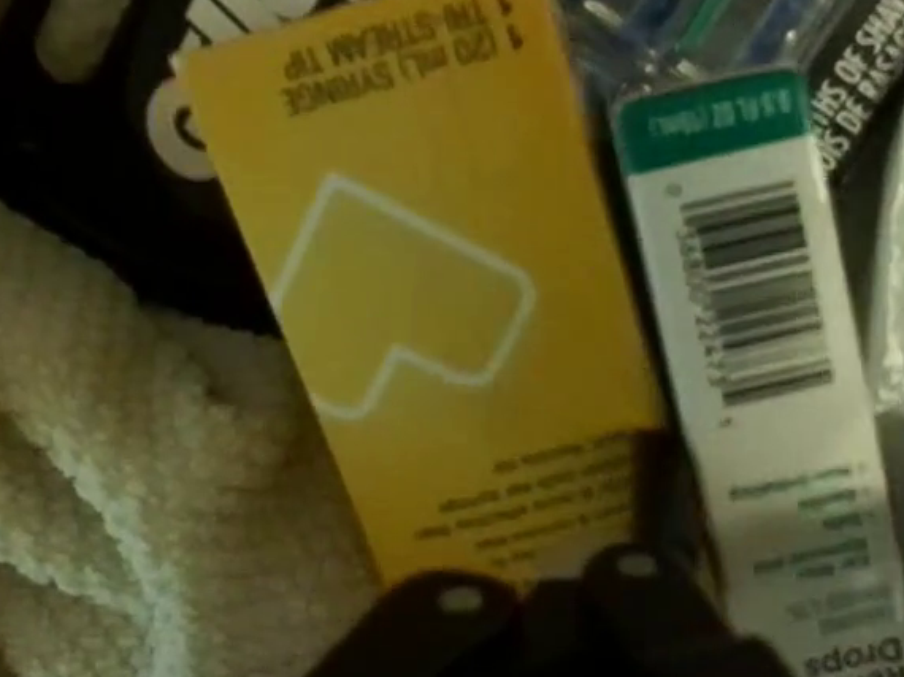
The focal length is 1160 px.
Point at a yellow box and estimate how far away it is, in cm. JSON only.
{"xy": [390, 114], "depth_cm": 15.0}
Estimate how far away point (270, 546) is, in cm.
17.4
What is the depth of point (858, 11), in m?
0.19
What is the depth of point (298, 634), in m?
0.18
